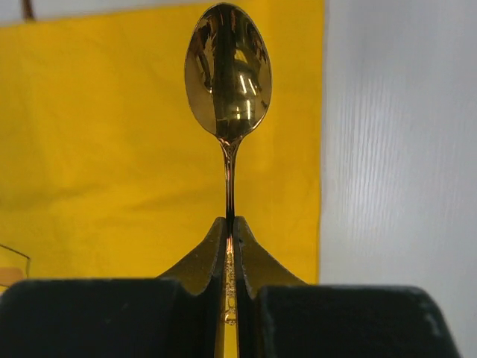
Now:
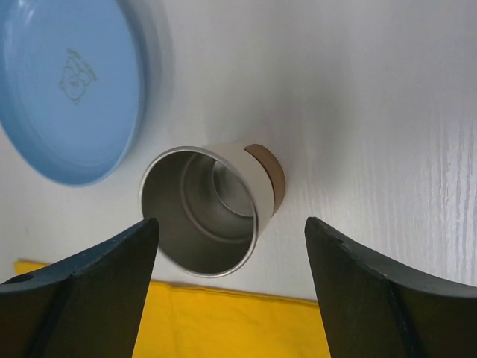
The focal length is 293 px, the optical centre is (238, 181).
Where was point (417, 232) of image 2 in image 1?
out of view
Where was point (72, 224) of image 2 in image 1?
out of view
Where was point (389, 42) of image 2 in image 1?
out of view
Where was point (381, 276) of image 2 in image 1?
on the gripper
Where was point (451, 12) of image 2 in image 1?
out of view
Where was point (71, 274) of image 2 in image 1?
on the gripper
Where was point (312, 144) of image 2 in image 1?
out of view
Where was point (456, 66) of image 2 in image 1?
out of view
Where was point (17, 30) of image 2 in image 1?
out of view
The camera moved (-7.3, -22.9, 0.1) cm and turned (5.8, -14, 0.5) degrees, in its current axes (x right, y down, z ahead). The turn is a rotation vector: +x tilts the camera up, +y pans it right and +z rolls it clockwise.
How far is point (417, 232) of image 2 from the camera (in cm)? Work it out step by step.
In image 1: out of view, so can't triangulate
Estimated depth ~ 19.4 cm
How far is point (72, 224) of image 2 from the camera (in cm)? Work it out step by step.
In image 1: out of view, so can't triangulate
Estimated depth ~ 33.5 cm
